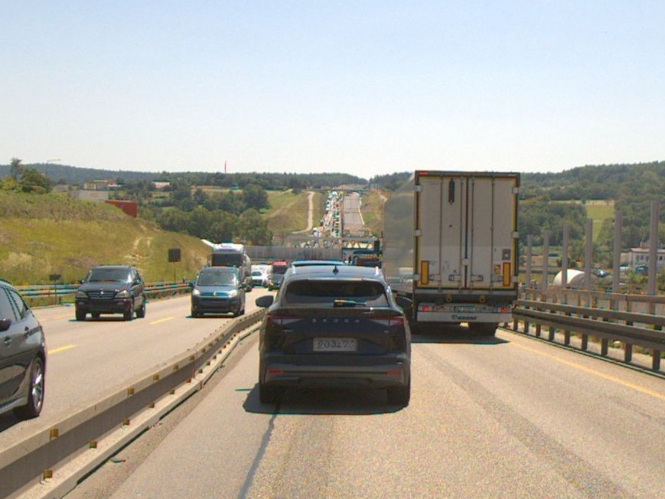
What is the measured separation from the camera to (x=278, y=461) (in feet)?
33.5

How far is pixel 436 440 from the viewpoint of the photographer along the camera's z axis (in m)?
11.6

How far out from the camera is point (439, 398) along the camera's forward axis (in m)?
15.6

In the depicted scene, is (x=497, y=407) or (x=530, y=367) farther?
(x=530, y=367)

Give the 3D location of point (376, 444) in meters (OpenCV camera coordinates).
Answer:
(0.40, 1.70, 11.33)

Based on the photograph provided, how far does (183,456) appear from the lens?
10557 millimetres

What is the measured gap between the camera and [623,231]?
146 feet

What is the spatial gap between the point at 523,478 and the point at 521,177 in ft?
69.7

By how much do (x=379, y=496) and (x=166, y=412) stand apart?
5.02 metres

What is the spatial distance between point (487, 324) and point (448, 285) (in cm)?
301

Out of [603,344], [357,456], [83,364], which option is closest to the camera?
[357,456]

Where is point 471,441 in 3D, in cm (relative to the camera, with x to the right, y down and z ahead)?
(130, 172, 1158)

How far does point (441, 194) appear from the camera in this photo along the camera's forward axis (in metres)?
30.2

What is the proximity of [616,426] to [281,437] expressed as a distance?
146 inches

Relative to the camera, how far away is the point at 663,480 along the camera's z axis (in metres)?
9.48

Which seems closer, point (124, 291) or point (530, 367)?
point (530, 367)

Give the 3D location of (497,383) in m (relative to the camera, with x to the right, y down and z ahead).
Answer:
(2.41, 1.86, 17.99)

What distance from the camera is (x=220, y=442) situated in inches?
445

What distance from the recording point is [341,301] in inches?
542

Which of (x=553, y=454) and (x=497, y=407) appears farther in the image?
(x=497, y=407)

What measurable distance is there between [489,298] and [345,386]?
16.8 meters

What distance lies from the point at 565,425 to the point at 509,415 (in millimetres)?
924

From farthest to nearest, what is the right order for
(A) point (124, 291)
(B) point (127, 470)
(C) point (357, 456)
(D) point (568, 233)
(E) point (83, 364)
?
(D) point (568, 233)
(A) point (124, 291)
(E) point (83, 364)
(C) point (357, 456)
(B) point (127, 470)
